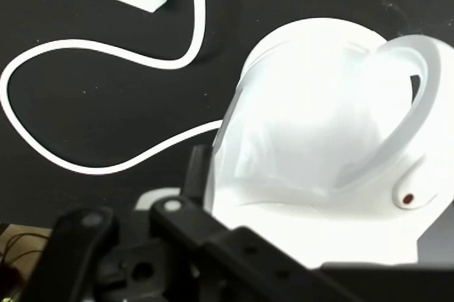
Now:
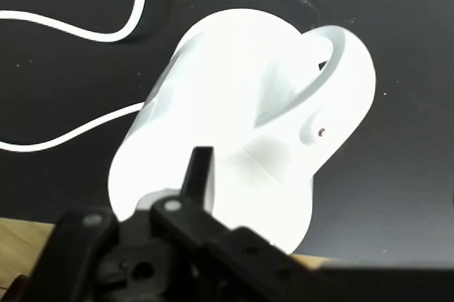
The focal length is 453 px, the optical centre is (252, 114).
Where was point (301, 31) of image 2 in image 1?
[387, 40]
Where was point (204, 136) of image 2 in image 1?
[283, 207]
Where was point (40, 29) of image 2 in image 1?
[103, 57]
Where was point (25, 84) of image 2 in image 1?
[93, 110]
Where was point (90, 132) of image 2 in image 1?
[161, 154]
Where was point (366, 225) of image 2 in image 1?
out of view
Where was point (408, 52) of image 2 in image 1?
out of view
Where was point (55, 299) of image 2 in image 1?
on the gripper
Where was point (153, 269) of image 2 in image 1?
on the gripper
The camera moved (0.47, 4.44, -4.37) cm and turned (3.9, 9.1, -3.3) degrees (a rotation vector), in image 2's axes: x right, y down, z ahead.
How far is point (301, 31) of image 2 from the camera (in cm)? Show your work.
In image 1: (387, 40)
Lens distortion: small
Corrected for the turn = (387, 40) rotated by (-3.9, -9.1, 3.3) degrees = (314, 79)
Disparity in y = 79 - 31 = 48 px
Pixels from centre = 79 - 114 = -35 px
Depth = (focal length × move down - pixels from centre × move ahead) / disparity = (453 × 4.44 - (-35) × (-4.37)) / 48 = (2011.32 - 152.95) / 48 = 1858.37 / 48 = 38.7 cm
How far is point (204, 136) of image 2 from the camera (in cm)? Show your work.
In image 1: (283, 207)
Lens distortion: small
Corrected for the turn = (283, 207) rotated by (-3.9, -9.1, 3.3) degrees = (204, 240)
Disparity in y = 240 - 136 = 104 px
Pixels from centre = 240 - 114 = 126 px
Depth = (focal length × move down - pixels from centre × move ahead) / disparity = (453 × 4.44 - 126 × (-4.37)) / 104 = (2011.32 - (-550.62)) / 104 = 2561.94 / 104 = 24.6 cm
